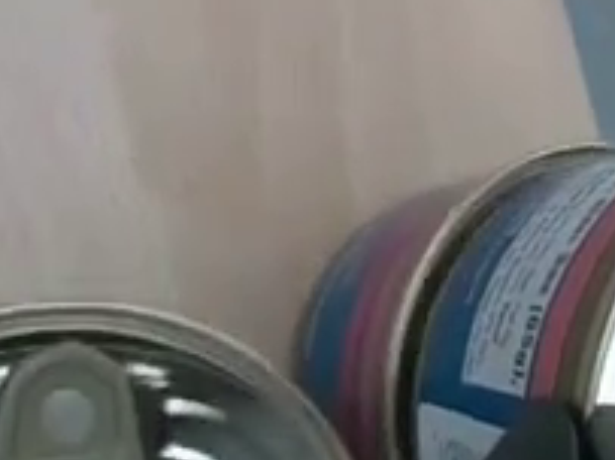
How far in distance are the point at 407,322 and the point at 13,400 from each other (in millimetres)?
52

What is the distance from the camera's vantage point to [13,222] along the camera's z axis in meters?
0.164

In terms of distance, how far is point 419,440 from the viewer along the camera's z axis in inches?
5.21

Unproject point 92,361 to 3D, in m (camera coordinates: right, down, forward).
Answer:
(-0.025, 0.016, 0.123)

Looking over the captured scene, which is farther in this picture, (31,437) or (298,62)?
(298,62)

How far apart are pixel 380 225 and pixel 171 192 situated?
3.6 cm

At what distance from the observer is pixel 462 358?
127 millimetres

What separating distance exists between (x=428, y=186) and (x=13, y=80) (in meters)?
0.076

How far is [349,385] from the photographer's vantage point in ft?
0.495

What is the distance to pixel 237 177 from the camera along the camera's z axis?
0.178 meters

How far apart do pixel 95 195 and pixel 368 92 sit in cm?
5.5

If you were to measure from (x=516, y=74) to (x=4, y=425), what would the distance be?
0.127 meters

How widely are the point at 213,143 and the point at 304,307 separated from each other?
0.108 ft

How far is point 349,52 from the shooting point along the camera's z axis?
0.623 ft

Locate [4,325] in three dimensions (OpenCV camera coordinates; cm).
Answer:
(-3.5, 1.1, 12.2)

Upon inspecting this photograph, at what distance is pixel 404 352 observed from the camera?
13.7 cm

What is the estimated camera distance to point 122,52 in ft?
0.567

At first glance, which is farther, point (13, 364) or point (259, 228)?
point (259, 228)

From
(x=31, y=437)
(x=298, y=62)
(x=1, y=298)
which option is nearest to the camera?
(x=31, y=437)

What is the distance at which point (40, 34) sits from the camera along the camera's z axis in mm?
168

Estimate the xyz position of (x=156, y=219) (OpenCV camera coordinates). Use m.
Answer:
(-0.024, -0.002, 0.172)

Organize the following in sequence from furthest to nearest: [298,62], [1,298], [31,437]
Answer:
[298,62]
[1,298]
[31,437]

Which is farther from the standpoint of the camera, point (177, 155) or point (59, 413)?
point (177, 155)
